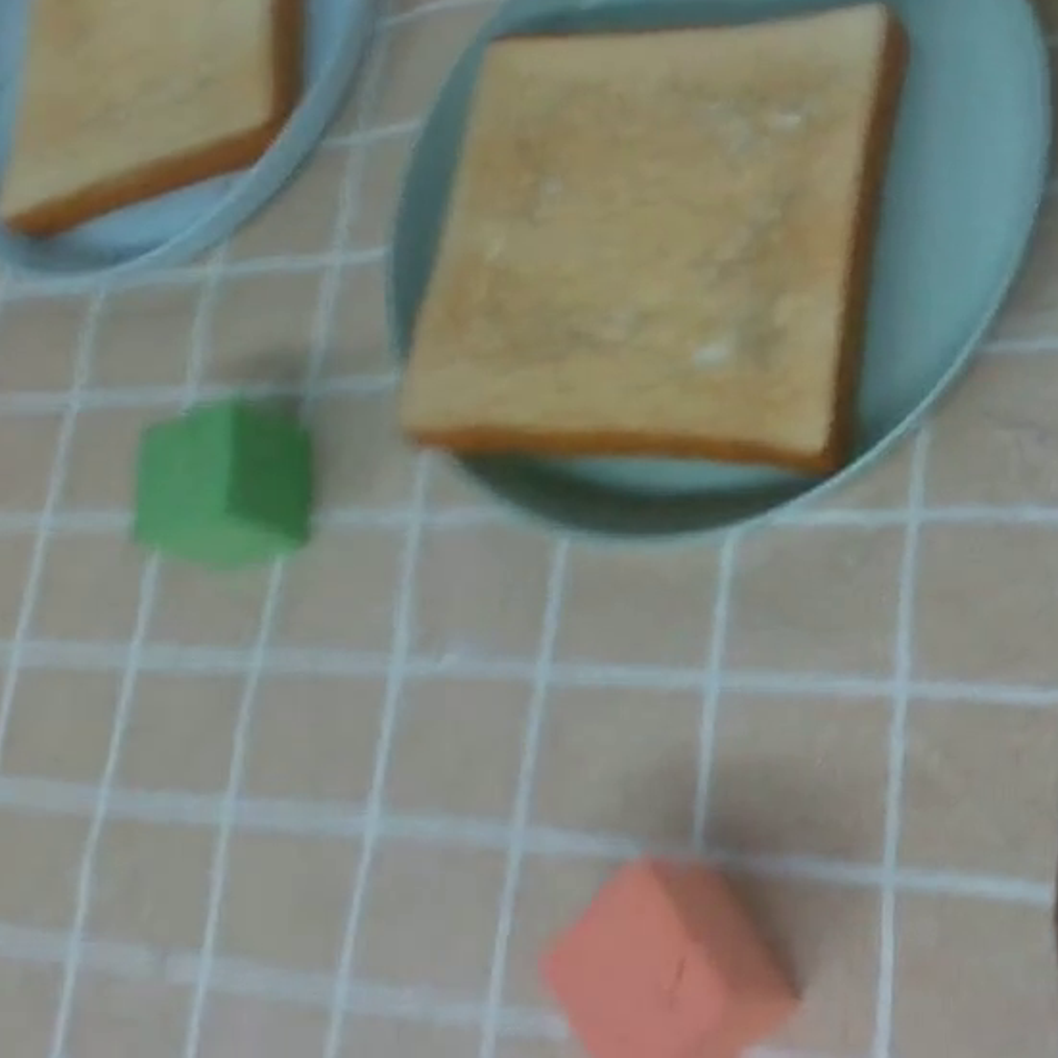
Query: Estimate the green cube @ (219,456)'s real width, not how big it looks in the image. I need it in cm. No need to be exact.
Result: approximately 5cm
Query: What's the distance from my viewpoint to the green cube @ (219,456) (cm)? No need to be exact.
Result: approximately 47cm
